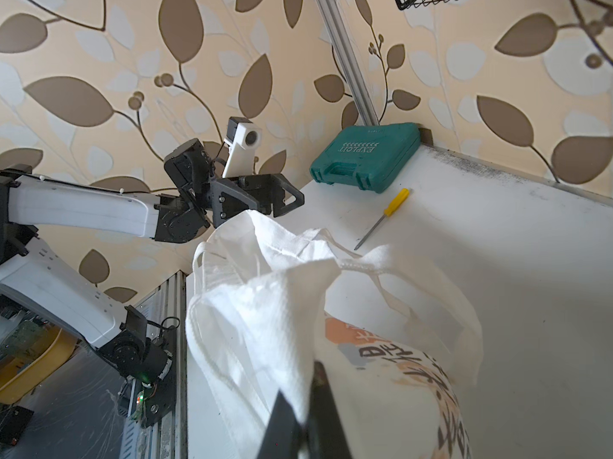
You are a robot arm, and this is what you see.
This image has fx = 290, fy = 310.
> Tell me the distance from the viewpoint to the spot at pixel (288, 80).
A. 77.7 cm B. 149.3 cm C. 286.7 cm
A.
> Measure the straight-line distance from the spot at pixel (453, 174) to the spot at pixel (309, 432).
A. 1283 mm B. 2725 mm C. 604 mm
C.
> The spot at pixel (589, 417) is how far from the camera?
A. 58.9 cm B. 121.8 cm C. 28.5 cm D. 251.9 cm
C.
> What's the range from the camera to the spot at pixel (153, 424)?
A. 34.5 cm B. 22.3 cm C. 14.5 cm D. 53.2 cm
D.
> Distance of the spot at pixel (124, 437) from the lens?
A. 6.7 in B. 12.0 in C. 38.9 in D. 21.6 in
D.
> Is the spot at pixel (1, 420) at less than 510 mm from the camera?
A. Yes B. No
B.
